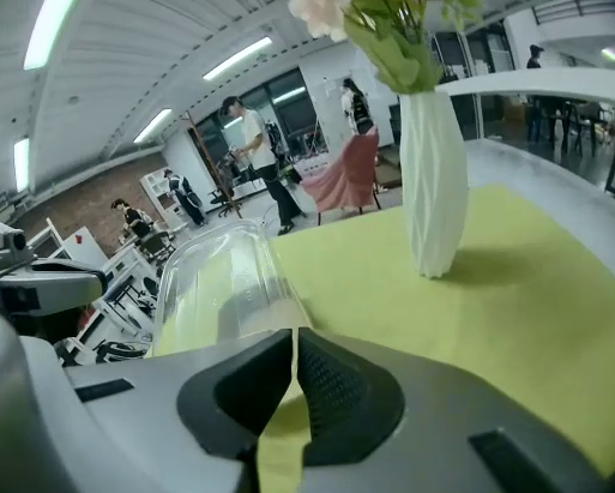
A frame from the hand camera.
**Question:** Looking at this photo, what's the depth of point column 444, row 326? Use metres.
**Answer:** The camera is separated from point column 444, row 326 by 0.18 m.

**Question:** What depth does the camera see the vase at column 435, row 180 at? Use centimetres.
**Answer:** From where the picture was taken, the vase at column 435, row 180 is about 15 cm away.

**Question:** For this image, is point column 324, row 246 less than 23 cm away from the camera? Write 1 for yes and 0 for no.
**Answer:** 0

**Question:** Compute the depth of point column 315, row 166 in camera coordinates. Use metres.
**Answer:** Point column 315, row 166 lies at roughly 4.19 m from the camera.

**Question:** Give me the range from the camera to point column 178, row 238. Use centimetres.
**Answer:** From the lens, point column 178, row 238 is about 316 cm away.

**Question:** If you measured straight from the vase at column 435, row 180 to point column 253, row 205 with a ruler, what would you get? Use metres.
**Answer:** Between the vase at column 435, row 180 and point column 253, row 205, the distance is 4.06 m.

